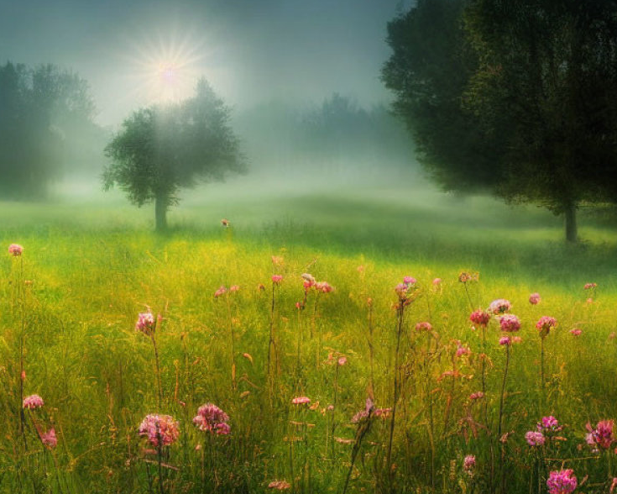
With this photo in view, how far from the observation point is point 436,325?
657cm

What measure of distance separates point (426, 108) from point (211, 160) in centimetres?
1102

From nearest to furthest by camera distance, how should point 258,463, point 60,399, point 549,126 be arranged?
point 258,463 → point 60,399 → point 549,126

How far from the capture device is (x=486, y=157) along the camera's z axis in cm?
2484

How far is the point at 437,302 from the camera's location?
26.5ft

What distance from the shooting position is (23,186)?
60.1 m

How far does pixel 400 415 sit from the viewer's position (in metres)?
3.17

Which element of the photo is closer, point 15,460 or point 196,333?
point 15,460

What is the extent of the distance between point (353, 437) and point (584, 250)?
1870 centimetres

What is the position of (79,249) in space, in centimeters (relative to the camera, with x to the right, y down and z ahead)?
(-584, 5, 1370)

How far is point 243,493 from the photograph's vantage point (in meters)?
2.64

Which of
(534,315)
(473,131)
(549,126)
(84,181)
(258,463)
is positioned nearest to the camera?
(258,463)

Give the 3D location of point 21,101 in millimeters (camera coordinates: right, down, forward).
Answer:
(-33220, -16845, 62354)

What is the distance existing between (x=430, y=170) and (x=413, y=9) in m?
9.31

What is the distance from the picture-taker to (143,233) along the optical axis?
19.8m

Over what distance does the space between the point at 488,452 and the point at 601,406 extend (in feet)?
5.85

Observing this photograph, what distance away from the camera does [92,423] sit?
3611mm

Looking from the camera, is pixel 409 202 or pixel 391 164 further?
pixel 391 164

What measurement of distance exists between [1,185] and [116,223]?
4235 centimetres

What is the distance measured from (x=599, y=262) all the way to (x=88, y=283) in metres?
14.7

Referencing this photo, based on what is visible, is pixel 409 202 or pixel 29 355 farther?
pixel 409 202

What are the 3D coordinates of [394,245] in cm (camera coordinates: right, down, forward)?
(284, -3, 1857)

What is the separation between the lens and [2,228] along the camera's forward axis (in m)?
21.3
